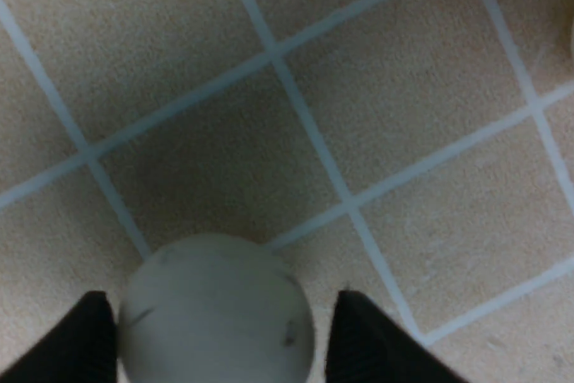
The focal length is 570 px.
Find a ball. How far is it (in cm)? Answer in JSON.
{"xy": [218, 331], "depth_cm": 10.0}
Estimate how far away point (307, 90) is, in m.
0.129
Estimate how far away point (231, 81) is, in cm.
12.8
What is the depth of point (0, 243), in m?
0.130
